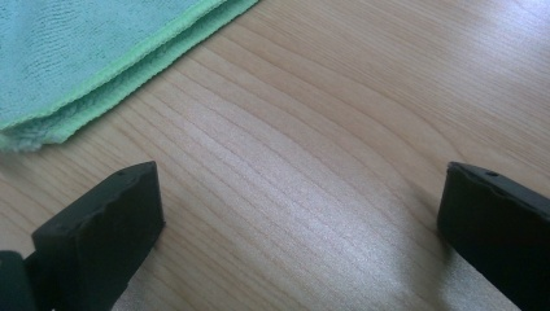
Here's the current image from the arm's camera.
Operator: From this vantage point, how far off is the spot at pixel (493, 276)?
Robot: 6.8 cm
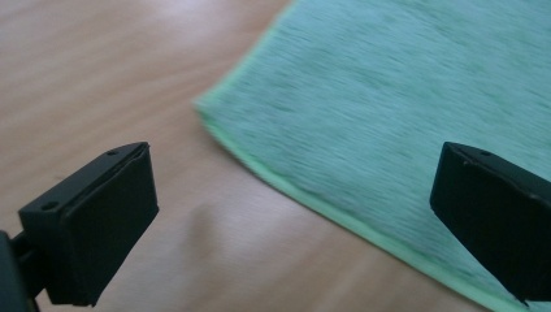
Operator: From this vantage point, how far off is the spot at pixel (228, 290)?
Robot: 10.8 cm
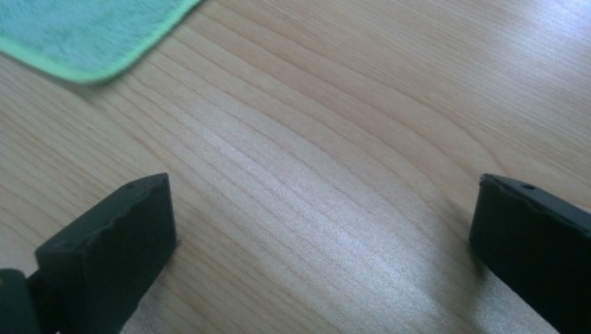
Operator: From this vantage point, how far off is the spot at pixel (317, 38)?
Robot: 13.7 cm
